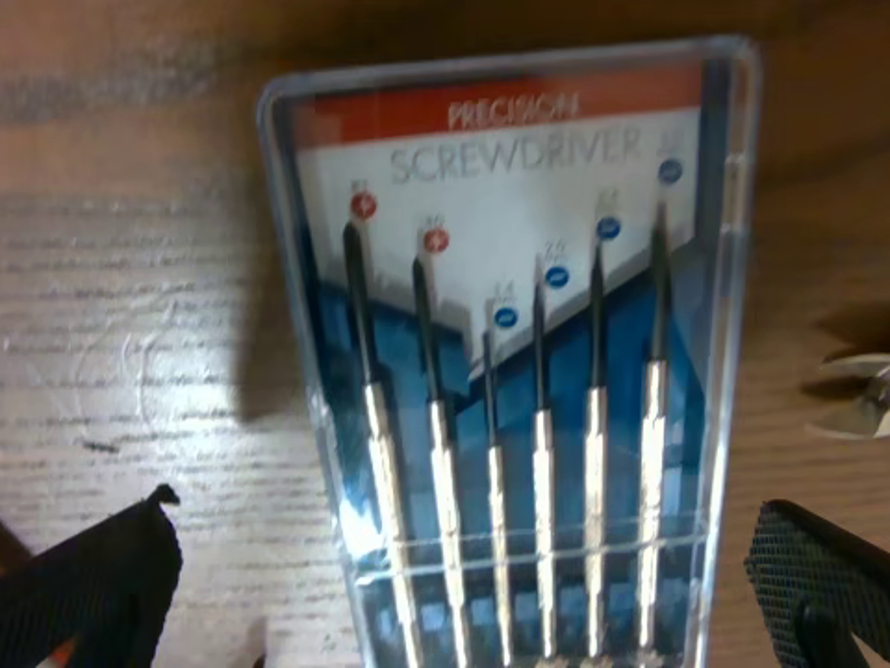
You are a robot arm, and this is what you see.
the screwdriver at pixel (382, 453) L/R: Left
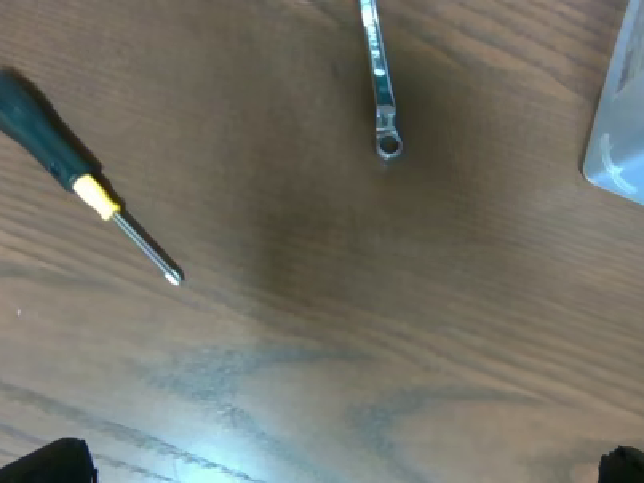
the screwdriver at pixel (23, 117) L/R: Left
